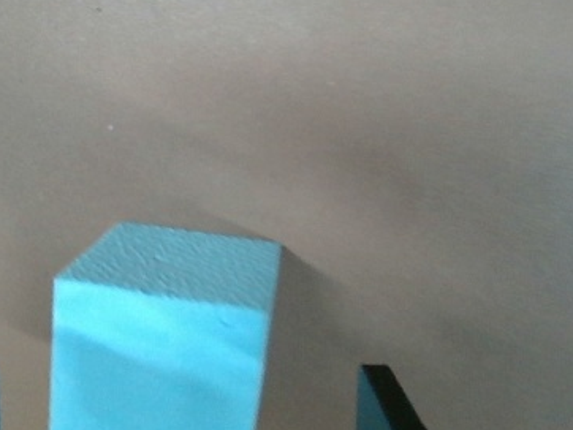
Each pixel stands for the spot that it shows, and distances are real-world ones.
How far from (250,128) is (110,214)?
60mm

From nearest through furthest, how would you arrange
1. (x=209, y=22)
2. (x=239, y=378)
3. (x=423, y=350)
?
(x=239, y=378) < (x=209, y=22) < (x=423, y=350)

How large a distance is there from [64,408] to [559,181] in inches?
6.60

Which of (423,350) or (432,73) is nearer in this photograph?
(432,73)

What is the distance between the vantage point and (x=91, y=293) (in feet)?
0.529

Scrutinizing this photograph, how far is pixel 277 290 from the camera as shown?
0.727 feet

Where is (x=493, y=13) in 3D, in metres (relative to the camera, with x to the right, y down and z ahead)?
(0.064, -0.063, 0.194)

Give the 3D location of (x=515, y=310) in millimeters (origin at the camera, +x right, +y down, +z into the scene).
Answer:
(77, 32, 221)

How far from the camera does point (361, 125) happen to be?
0.672 ft

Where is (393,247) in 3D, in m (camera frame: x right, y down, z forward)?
(0.036, 0.011, 0.216)

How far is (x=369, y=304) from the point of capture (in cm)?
22.2

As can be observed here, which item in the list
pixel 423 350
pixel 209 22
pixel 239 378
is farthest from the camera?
pixel 423 350

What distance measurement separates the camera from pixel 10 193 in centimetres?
21.5

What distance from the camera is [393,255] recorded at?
217mm

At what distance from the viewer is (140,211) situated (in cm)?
21.5

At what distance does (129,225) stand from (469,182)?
4.60 inches

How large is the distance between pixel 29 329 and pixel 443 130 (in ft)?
0.550

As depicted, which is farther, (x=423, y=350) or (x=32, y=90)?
(x=423, y=350)

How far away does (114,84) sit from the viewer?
203mm

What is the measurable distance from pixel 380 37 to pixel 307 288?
0.293 feet

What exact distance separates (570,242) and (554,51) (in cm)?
6.3

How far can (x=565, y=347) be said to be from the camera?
224 mm

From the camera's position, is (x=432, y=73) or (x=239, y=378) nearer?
(x=239, y=378)
